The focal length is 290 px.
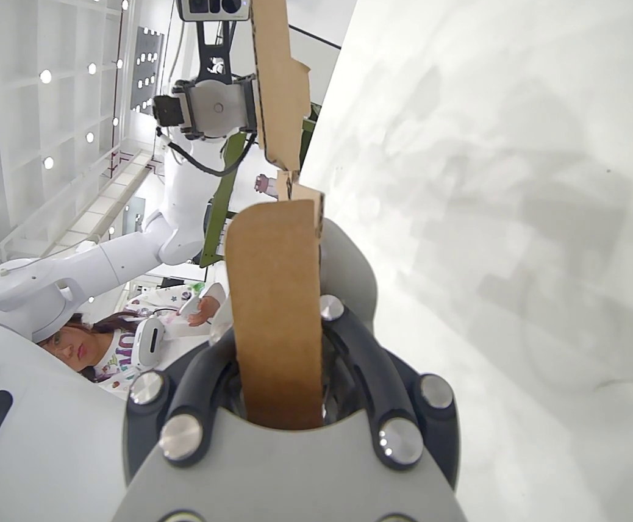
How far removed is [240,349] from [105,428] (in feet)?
1.461

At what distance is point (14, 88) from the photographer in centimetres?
318.1

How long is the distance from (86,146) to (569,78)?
6739mm

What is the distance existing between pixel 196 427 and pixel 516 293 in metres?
0.219

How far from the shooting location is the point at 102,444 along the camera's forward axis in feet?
1.196

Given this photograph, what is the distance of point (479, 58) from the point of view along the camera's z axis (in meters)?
0.244

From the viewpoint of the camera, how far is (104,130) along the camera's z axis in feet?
16.933

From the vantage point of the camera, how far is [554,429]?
17.4 cm

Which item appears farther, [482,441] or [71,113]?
[71,113]

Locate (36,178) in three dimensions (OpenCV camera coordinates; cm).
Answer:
(-427.6, -123.5, 396.5)

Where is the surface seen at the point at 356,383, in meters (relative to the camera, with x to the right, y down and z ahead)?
(0.010, 0.031, 0.077)

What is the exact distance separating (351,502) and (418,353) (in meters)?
0.256

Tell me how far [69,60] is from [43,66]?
22.25 inches

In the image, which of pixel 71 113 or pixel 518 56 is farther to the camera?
pixel 71 113

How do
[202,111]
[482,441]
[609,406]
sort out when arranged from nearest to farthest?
[609,406] → [482,441] → [202,111]

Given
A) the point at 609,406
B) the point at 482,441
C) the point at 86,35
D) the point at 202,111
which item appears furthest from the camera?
the point at 86,35

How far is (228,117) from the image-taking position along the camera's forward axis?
258 millimetres

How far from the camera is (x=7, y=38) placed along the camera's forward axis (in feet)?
9.378

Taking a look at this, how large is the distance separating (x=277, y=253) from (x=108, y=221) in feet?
20.741

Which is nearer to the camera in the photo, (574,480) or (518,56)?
(574,480)

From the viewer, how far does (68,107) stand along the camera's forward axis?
417.0 cm

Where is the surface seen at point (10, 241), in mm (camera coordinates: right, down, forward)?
(-4393, -244, 3761)

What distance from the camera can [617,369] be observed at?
0.147 meters
